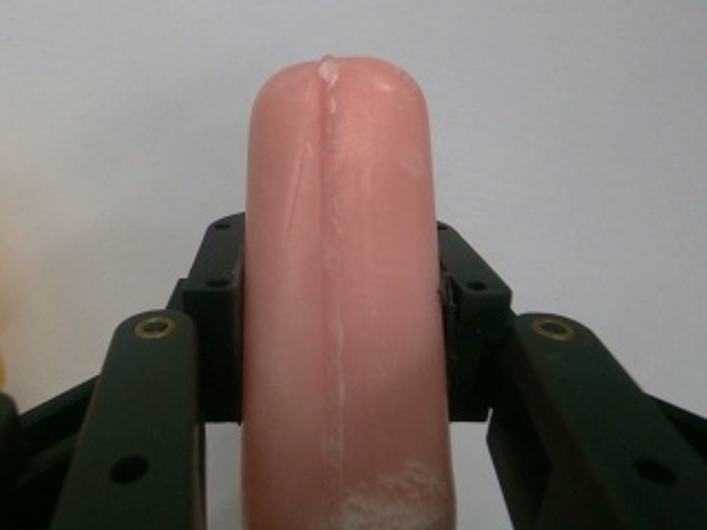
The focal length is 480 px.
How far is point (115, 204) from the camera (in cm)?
18.5
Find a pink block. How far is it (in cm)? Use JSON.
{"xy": [345, 425], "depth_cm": 7.0}
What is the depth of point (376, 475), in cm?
6.8
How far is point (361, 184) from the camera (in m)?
0.079
